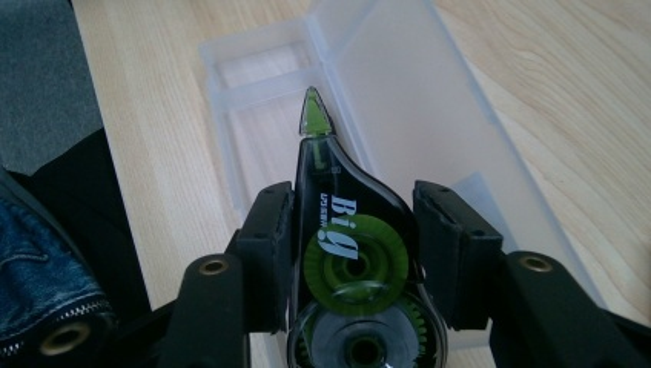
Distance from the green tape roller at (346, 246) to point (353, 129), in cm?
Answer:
13.4
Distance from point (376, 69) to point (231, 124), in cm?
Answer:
10.4
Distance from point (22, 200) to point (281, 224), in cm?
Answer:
26.6
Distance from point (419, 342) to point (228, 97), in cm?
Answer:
18.6
